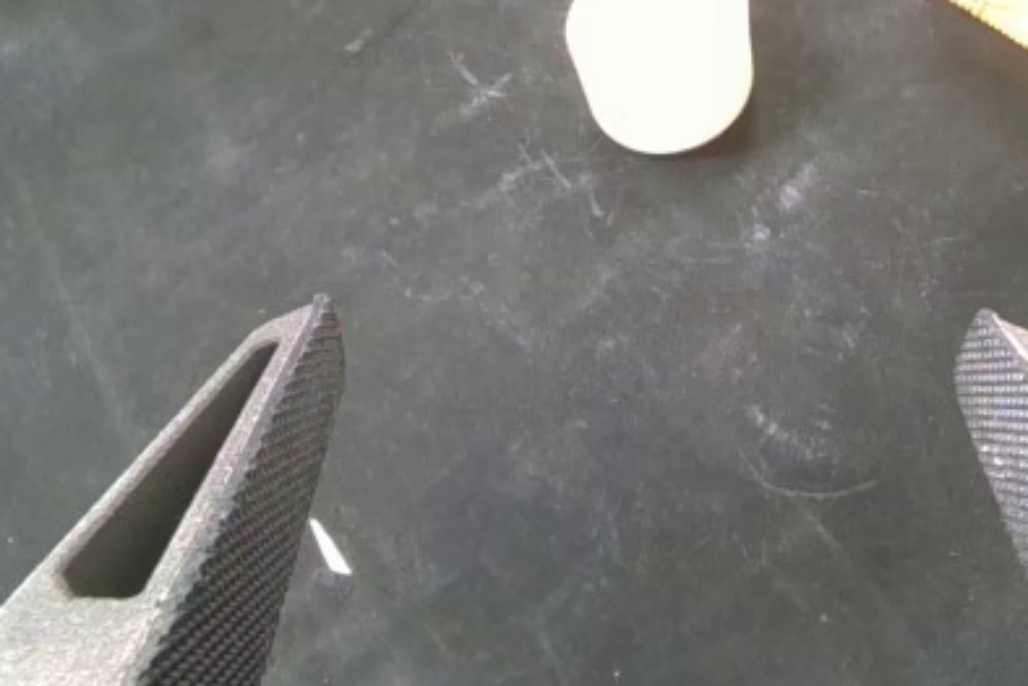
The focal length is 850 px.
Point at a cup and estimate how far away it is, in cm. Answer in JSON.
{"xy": [666, 56], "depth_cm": 25.1}
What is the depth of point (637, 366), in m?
0.258
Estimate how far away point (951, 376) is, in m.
0.233
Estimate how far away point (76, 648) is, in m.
0.076
